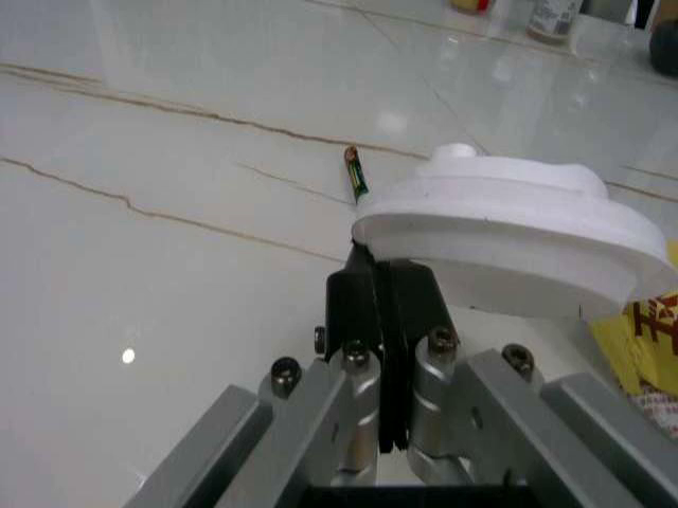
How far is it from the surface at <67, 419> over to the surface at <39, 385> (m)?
0.017 m
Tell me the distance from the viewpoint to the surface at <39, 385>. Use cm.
12.0 cm
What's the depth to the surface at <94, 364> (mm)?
126 mm
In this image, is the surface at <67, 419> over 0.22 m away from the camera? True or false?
false
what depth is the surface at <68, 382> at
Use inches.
4.8 in
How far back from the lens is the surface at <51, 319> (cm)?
13.5 cm
